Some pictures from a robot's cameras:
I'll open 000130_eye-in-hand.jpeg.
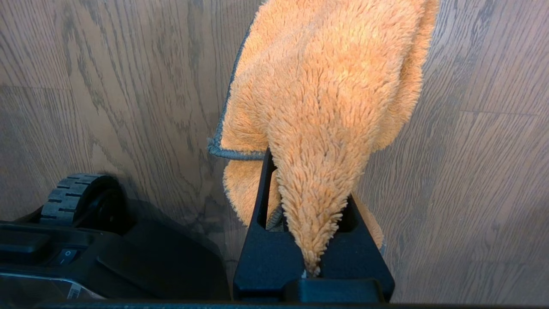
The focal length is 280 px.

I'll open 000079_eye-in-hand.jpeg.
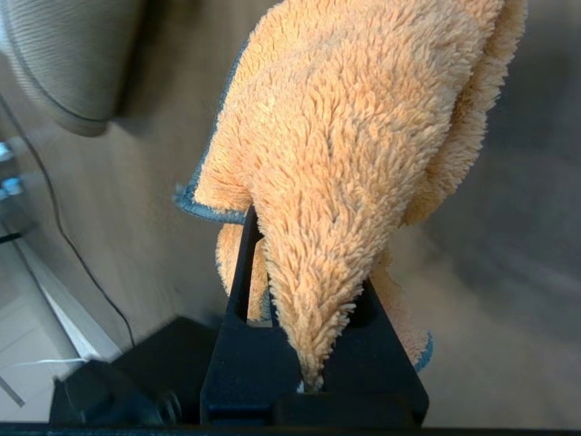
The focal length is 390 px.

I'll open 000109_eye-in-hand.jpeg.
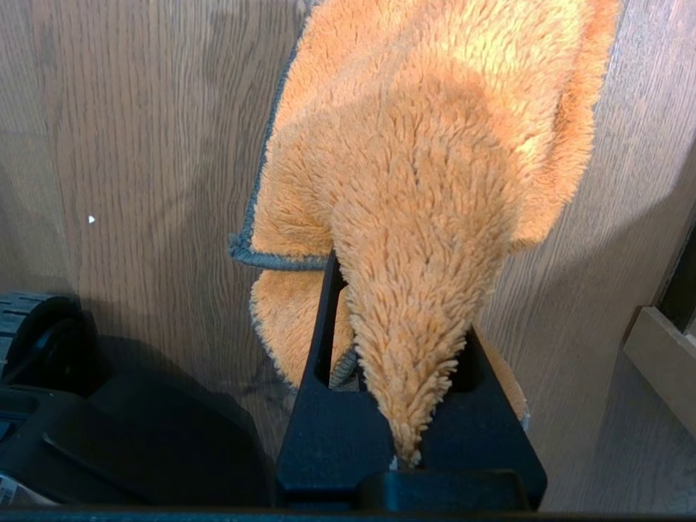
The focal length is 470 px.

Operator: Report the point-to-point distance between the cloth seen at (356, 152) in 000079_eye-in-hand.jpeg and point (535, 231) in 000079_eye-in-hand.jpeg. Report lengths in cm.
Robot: I get 19.5 cm.
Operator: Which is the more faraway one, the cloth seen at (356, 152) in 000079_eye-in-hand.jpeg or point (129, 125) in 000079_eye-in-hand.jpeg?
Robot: Point (129, 125) in 000079_eye-in-hand.jpeg.
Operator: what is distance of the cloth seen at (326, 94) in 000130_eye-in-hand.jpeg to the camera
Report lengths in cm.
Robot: 8.6 cm, roughly.
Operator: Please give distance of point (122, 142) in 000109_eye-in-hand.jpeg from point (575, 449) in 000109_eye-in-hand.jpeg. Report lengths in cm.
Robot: Approximately 61.6 cm.
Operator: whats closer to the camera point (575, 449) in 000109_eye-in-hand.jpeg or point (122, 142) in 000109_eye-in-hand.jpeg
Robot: Point (122, 142) in 000109_eye-in-hand.jpeg is nearer.
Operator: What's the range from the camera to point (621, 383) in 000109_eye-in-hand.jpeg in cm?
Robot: 51.7 cm from the camera.
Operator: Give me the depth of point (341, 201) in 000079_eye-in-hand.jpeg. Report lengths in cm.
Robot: Looks like 7.9 cm.
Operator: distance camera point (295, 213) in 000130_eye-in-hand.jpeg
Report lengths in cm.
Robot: Somewhere near 7.9 cm.
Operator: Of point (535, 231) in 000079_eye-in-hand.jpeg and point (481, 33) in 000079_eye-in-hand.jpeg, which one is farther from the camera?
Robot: Point (535, 231) in 000079_eye-in-hand.jpeg, I'd say.
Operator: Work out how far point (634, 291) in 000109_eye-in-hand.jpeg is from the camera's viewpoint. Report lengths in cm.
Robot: Its depth is about 46.9 cm.
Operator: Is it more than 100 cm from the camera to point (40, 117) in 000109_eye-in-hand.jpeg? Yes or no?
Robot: no
